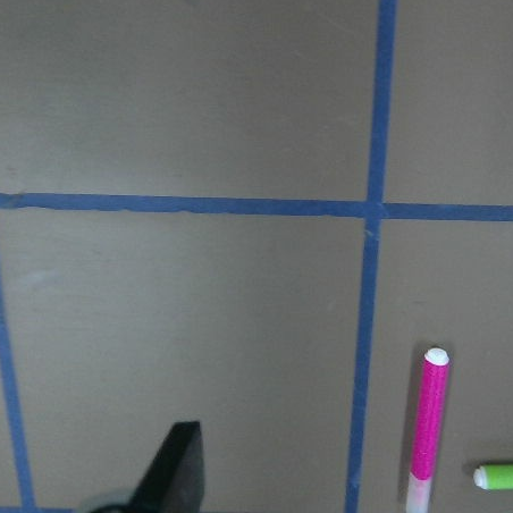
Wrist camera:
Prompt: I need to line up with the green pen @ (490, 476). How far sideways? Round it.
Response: Approximately 10 centimeters right.

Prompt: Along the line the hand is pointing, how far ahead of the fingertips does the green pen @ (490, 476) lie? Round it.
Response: Something like 19 centimeters.

